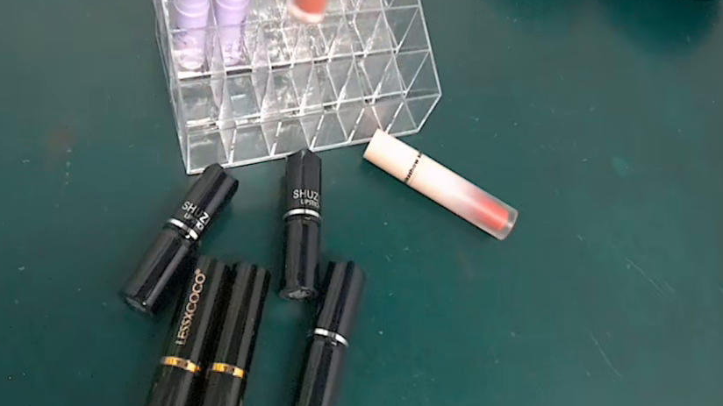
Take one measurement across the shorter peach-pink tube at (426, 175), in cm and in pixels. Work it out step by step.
Real size ≈ 9.2 cm
Edge pixels: (370, 142), (513, 228)
Size in pixels = √((513 − 370)² + (228 − 142)²) = 167 px
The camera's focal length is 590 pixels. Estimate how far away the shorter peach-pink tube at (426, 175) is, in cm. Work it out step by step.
Distance = focal length × real size / size in pixels = 590 × 9.2 / 167 = 32.5 cm
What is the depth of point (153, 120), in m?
0.329
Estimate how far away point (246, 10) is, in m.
0.291
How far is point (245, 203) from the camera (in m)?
0.318
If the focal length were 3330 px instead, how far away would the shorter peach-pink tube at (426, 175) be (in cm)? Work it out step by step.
Distance = focal length × real size / size in pixels = 3330 × 9.2 / 167 = 183.4 cm
